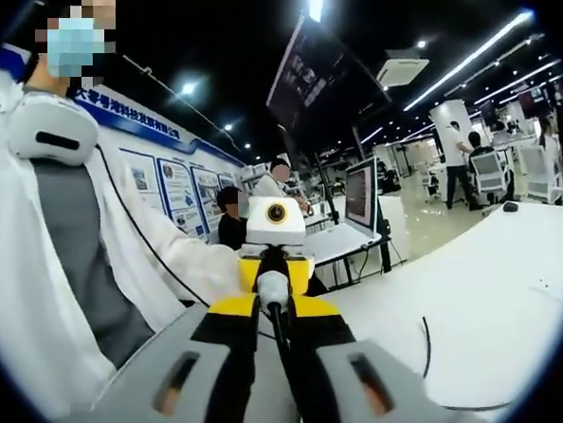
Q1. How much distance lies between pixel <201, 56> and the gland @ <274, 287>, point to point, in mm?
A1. About 2832mm.

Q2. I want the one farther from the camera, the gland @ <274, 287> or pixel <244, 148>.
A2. That would be pixel <244, 148>.

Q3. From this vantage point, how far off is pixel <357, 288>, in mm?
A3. It's 578mm away.

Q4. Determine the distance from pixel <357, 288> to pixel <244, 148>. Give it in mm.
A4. Just about 4832mm.

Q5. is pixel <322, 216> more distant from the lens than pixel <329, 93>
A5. yes

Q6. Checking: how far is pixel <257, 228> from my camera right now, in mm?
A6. Estimated at 254mm.

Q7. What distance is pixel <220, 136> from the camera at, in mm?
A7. Looks like 3984mm.

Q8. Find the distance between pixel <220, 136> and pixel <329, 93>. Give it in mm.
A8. They're about 3968mm apart.

